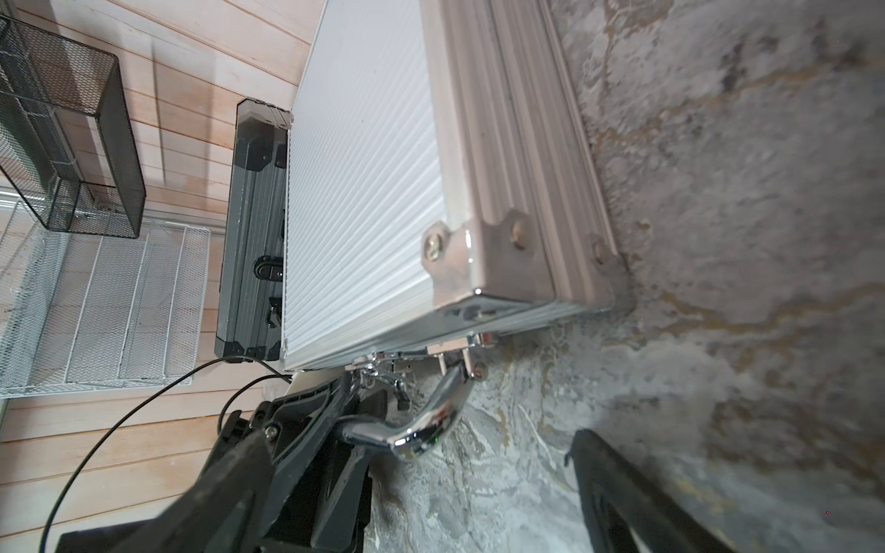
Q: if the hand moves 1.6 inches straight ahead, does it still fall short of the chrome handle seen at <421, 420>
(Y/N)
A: N.
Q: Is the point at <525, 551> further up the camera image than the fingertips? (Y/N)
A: N.
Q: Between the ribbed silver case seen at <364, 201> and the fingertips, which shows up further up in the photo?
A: The ribbed silver case seen at <364, 201> is further up in the photo.
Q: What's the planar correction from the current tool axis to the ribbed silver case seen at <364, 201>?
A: Go 1.0 inches left and 2.3 inches up.
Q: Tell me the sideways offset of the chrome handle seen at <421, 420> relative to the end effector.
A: For the chrome handle seen at <421, 420>: 0.1 inches left.
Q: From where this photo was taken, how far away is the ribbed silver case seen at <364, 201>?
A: Estimated at 4.7 inches.
